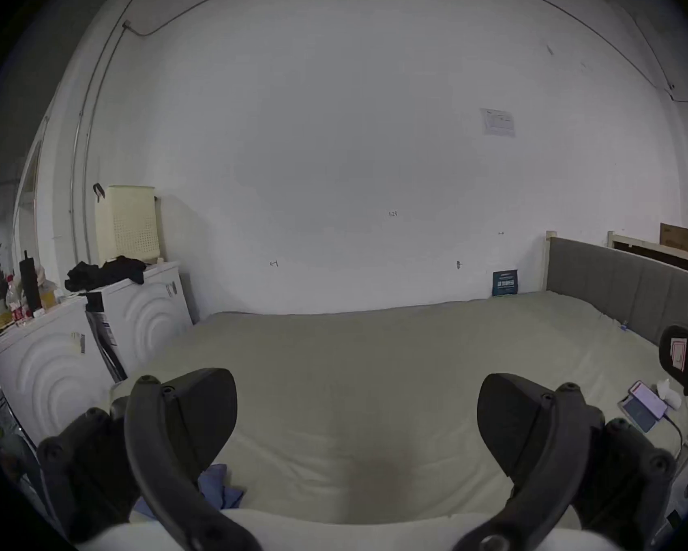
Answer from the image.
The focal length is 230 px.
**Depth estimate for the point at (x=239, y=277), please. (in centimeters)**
123.1 cm.

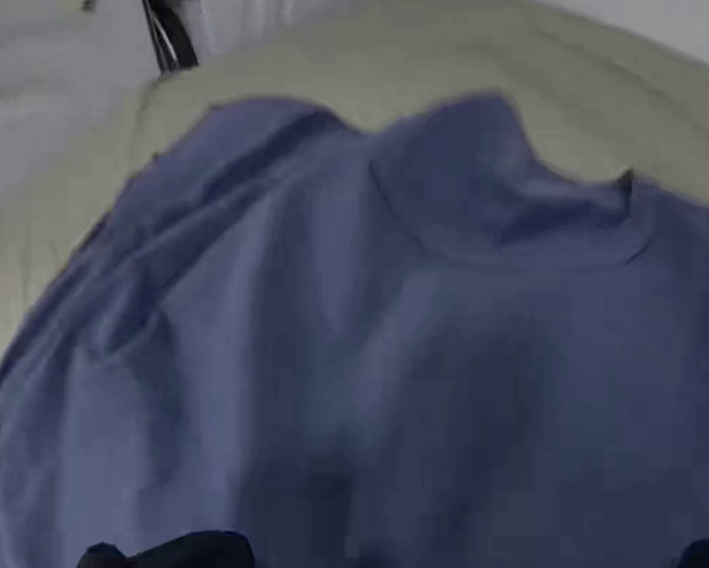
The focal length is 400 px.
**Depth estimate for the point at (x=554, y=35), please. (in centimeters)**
36.9 cm.

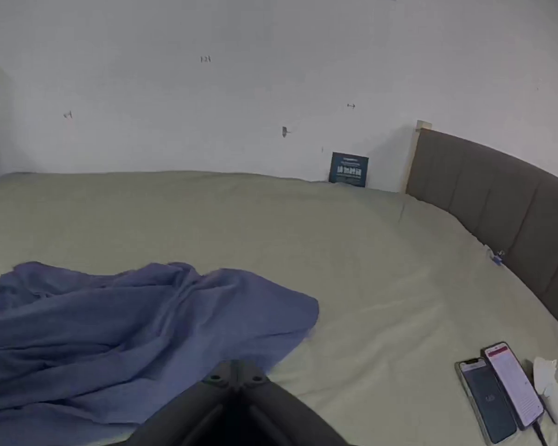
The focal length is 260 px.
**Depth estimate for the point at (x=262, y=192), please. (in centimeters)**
82.7 cm.

